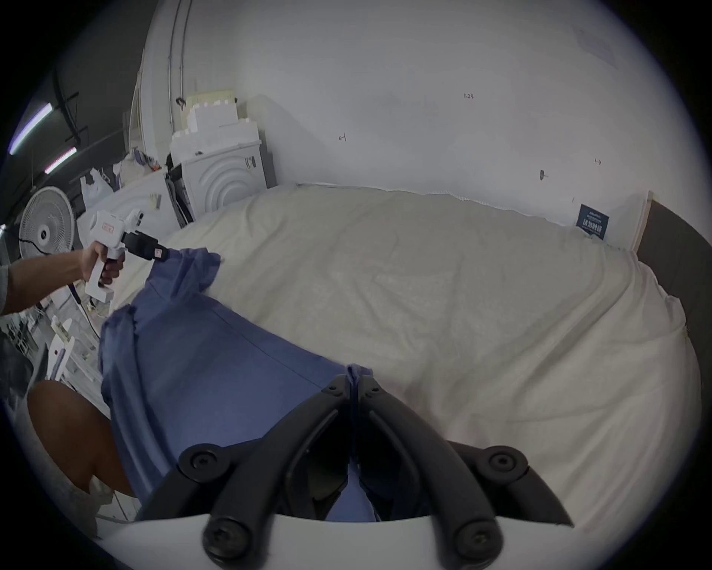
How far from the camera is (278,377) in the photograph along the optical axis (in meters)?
0.196

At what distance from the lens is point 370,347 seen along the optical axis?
0.758 ft

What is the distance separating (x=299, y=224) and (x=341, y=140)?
0.744 meters

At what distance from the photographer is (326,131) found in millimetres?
967

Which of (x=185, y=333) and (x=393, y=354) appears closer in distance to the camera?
(x=393, y=354)

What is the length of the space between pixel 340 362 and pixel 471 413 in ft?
0.479

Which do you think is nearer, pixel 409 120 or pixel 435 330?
pixel 435 330

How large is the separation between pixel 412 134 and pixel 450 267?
78.3 centimetres

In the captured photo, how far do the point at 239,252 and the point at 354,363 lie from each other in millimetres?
401

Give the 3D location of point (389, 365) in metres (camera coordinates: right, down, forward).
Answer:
(0.035, 0.085, 0.210)

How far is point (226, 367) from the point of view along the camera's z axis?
20.8cm

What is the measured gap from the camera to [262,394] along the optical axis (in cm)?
18.0

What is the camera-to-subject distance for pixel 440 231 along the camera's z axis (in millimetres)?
460

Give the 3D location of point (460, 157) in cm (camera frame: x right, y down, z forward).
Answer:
(44.5, -54.5, 72.5)

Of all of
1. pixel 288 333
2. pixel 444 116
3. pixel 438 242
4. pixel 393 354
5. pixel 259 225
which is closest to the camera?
pixel 393 354

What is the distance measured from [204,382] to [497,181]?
3.533 feet

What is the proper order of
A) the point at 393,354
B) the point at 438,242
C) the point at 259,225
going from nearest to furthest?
the point at 393,354 < the point at 438,242 < the point at 259,225

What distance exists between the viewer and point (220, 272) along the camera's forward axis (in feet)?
1.286

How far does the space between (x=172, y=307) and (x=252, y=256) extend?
8.07 inches

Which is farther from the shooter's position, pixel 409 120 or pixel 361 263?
pixel 409 120

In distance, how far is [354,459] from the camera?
80 mm

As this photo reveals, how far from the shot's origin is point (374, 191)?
81.9cm

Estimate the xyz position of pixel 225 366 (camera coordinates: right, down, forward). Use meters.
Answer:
(-0.156, 0.097, 0.208)
